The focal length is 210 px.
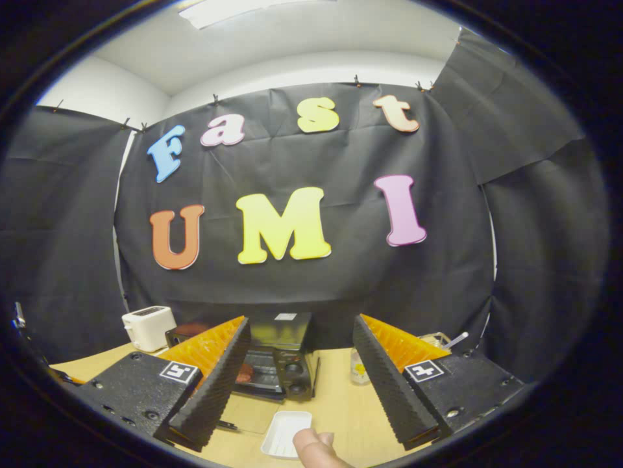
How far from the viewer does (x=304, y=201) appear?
0.793 metres

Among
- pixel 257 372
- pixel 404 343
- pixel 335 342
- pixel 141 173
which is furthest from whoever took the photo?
pixel 141 173

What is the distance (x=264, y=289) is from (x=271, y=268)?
93 millimetres

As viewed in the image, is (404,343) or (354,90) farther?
(354,90)

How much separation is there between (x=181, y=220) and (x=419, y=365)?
959 mm

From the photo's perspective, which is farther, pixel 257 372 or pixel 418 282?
pixel 418 282

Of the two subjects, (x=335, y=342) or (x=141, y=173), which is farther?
(x=141, y=173)

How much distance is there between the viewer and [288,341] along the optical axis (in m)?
0.353

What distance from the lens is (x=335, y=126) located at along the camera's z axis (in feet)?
2.743

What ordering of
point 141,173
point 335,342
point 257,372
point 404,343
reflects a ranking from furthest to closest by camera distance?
point 141,173 → point 335,342 → point 257,372 → point 404,343

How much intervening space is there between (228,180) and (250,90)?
33.03 inches

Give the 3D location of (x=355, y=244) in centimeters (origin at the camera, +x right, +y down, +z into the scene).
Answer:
(16.1, 4.4, 75.1)

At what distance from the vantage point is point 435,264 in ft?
2.353

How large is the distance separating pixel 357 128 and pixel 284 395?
3.640ft

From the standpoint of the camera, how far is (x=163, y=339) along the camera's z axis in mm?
589

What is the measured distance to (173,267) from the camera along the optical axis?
75.9 cm

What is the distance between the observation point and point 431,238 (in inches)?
28.83

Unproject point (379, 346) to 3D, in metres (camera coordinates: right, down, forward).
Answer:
(0.039, 0.071, 0.096)

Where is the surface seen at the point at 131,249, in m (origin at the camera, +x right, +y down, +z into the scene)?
(-0.898, 0.081, 0.754)

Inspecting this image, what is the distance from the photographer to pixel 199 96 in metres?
1.288

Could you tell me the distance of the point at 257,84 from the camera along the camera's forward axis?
101.1 cm

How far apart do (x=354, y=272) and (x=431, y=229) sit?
1.208 feet

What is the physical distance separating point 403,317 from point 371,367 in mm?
756
